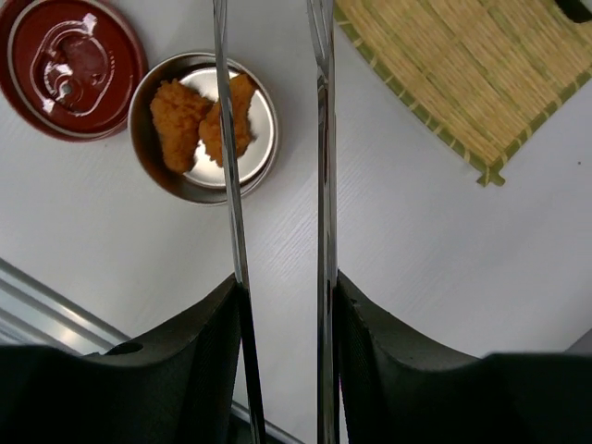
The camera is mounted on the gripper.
Distance between end-effector fingertips and the red lid (centimeters)?

27.3cm

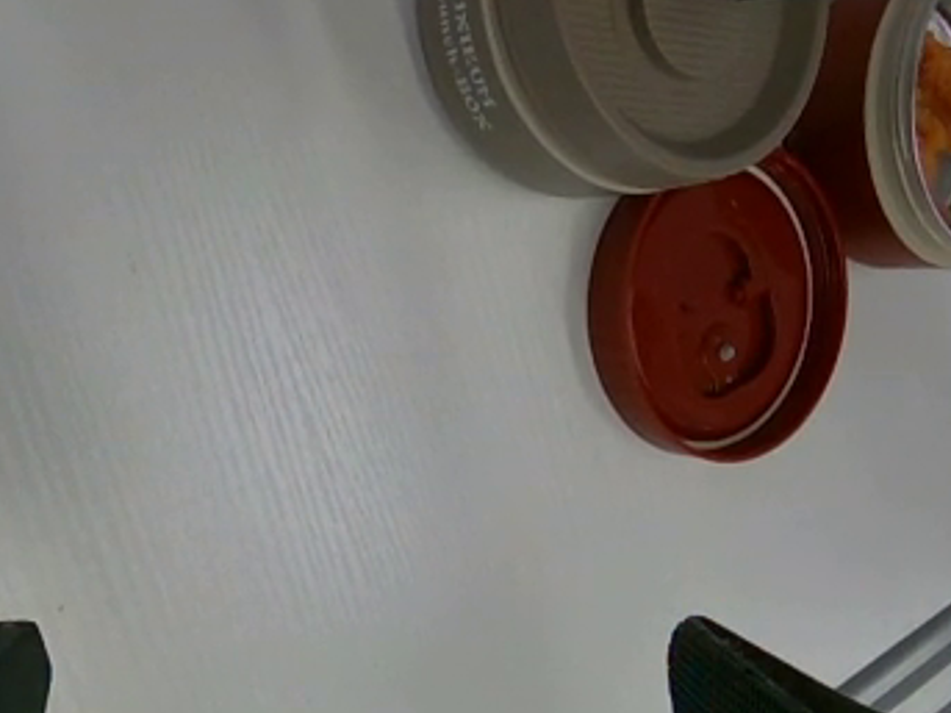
Distance between end-effector fingertips and the red lid (centimeters)?

31.1cm

